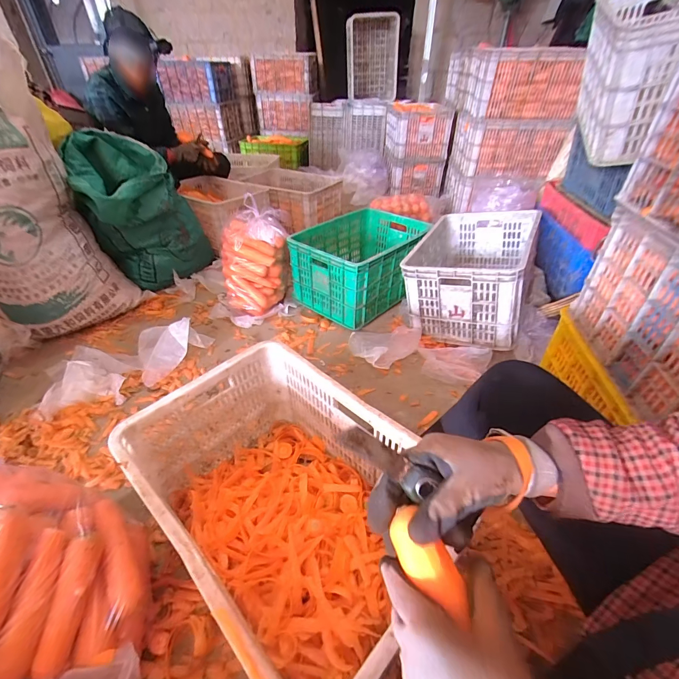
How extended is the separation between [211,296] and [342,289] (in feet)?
1.93

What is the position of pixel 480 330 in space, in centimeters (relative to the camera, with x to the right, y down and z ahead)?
(43.2, -2.9, 105.8)

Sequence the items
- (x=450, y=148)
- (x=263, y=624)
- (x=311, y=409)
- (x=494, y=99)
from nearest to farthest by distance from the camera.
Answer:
(x=263, y=624) < (x=311, y=409) < (x=494, y=99) < (x=450, y=148)

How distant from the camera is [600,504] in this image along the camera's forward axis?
0.31 m

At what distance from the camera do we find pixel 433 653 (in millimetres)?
221

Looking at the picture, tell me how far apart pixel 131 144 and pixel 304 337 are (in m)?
0.98

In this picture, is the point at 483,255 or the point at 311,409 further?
the point at 483,255

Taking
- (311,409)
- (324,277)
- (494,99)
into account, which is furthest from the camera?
(494,99)

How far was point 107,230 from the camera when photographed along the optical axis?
1.23 metres

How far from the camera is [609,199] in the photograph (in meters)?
1.12

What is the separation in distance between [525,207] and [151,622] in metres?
1.68

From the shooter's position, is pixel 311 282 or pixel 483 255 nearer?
pixel 311 282

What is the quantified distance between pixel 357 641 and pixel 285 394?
1.609 ft

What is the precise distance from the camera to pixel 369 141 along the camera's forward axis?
2520 millimetres

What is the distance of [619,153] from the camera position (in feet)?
2.82

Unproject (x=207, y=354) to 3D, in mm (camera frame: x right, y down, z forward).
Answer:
(-434, 48, 1132)

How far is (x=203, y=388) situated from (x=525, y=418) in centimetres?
56.1

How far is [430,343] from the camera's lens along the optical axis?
3.698 feet

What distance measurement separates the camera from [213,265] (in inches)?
60.68

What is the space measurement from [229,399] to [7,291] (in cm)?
86.1

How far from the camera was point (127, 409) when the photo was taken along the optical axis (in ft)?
3.13

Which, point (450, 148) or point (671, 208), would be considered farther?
point (450, 148)

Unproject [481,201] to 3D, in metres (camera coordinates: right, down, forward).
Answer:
(0.589, -0.573, 1.431)
